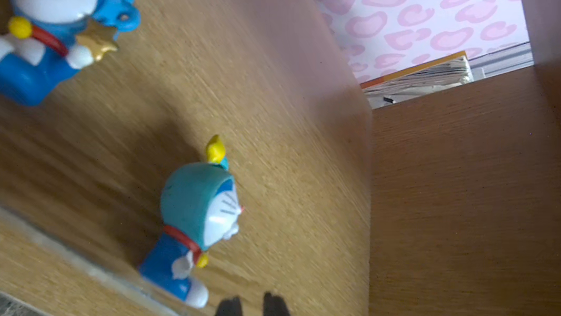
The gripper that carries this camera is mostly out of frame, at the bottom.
What is the projected distance from the fingertips to the small blue toy at x=201, y=221 along the approach direction?
Answer:
2.5 centimetres.
In which direction and by how much should the end effector translate sideways to align with the small blue toy at x=201, y=221?
Answer:
It's 1.7 centimetres left.
